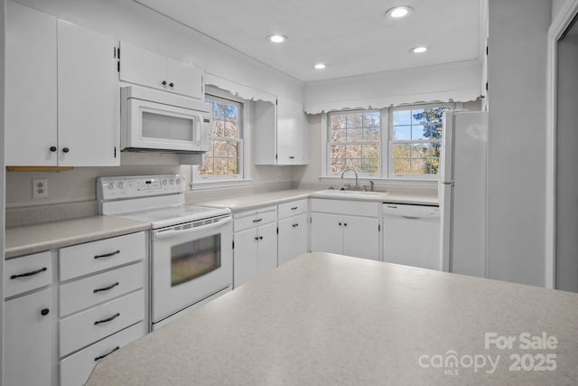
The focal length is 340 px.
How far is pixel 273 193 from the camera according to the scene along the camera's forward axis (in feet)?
13.9

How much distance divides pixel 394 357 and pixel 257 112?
387 cm

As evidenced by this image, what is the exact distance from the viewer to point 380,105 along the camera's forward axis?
4293mm

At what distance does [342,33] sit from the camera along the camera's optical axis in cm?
301

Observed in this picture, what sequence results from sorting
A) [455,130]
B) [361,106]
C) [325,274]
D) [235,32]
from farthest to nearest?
[361,106]
[235,32]
[455,130]
[325,274]

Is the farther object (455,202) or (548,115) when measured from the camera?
(455,202)

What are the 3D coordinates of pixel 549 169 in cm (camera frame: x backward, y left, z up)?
(-204, -155, 14)

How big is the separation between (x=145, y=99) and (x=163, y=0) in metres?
0.72

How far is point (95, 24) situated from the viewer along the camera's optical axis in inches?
88.1

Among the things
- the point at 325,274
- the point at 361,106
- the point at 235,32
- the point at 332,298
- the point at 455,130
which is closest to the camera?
the point at 332,298

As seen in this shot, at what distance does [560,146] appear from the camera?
1961mm

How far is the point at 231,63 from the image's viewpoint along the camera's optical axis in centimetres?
346

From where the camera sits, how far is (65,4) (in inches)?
82.1

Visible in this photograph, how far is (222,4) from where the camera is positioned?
249 centimetres

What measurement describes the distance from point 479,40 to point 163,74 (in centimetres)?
277

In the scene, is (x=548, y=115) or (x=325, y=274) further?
(x=548, y=115)

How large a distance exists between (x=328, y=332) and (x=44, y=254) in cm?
155

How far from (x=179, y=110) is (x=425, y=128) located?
3.01 meters

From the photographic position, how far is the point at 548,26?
2.07 meters

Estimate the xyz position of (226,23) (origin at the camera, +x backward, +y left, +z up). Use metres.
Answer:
(-2.80, 0.51, 1.39)

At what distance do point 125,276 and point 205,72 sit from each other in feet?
6.44

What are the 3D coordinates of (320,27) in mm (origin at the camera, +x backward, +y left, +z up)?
(-2881, -262, 1388)

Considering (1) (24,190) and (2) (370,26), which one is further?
(2) (370,26)
